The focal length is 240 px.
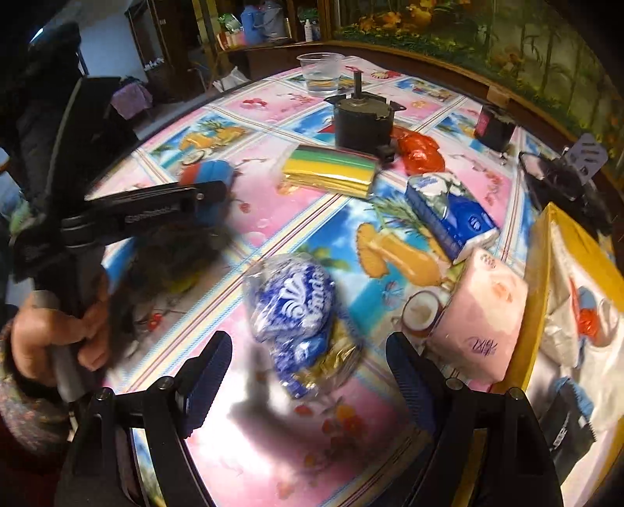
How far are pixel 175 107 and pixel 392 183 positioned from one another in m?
3.674

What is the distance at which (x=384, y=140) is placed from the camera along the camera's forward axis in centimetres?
18.9

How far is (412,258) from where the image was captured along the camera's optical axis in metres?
0.158

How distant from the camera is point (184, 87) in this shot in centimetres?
225.0

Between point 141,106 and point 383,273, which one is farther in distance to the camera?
point 141,106

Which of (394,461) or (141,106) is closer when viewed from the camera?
(394,461)

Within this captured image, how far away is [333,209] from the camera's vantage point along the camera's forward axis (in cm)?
18.6

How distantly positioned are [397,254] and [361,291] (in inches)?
1.57

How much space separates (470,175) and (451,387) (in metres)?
0.235

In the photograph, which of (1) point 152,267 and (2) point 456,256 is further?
(1) point 152,267

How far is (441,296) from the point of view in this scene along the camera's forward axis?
14.2 cm

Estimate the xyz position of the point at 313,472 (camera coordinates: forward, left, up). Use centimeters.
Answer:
(9.7, -0.3, -11.1)

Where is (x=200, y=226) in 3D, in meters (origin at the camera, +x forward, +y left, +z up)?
(0.182, 0.089, 0.036)

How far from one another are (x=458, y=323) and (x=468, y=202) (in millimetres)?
98

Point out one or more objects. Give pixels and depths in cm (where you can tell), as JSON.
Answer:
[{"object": "pink tissue pack", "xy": [480, 323], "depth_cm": 10.5}, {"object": "yellow box", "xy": [534, 296]}, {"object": "dark motor", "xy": [362, 125], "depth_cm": 17.8}, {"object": "blue tissue pack", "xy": [448, 210], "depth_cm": 14.5}]

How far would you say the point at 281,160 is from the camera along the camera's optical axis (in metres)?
0.227

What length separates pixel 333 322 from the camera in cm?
12.3

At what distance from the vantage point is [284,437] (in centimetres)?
10.9
